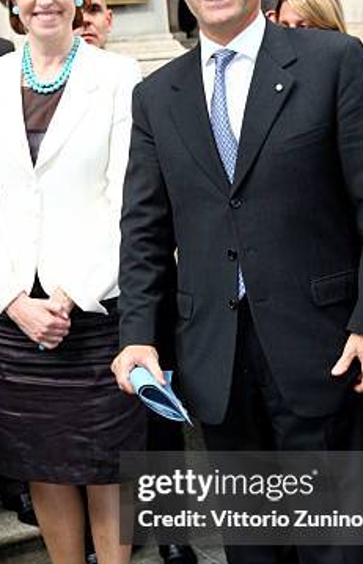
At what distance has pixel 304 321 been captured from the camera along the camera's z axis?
3.19 metres

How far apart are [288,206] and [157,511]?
2.36 meters

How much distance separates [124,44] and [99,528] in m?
3.11

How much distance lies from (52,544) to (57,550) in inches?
1.0

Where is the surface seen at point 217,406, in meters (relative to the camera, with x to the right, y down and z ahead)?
(0.09, 0.32, 3.26)

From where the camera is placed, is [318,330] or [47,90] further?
[47,90]

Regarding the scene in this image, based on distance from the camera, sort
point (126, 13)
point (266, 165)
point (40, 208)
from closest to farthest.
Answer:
point (266, 165)
point (40, 208)
point (126, 13)

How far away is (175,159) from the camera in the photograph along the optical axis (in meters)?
3.28

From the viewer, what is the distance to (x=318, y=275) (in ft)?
10.4

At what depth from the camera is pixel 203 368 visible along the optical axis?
329 centimetres

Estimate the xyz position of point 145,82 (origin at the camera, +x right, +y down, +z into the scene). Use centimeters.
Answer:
(-10, -53, 344)

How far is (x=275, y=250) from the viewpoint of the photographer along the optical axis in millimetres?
3165

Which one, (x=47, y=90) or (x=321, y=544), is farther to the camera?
(x=47, y=90)

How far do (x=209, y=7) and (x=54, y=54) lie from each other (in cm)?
91

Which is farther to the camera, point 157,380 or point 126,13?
point 126,13

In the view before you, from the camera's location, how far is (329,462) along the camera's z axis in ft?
10.7

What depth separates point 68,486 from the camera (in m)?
4.06

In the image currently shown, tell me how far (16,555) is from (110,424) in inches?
48.6

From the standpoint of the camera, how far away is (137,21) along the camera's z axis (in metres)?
6.52

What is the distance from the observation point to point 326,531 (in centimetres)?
329

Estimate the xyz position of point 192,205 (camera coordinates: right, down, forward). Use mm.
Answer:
(28, -194, 3261)

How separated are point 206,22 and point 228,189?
415 millimetres

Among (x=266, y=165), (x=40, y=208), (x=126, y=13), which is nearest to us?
(x=266, y=165)
